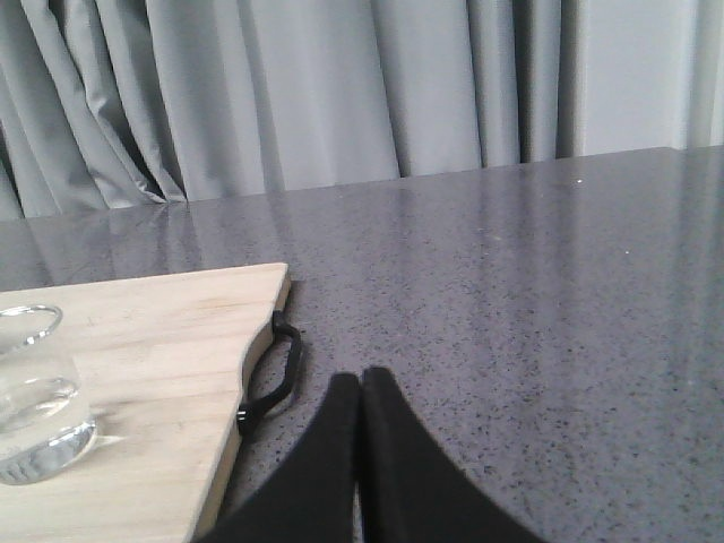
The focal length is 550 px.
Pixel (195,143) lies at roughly 29 inches from the camera.
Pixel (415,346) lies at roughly 13 inches from the camera.
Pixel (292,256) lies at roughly 20 inches from the camera.
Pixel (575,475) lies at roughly 9 inches from the camera.
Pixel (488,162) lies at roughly 30 inches from the camera.
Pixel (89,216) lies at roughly 29 inches from the camera.
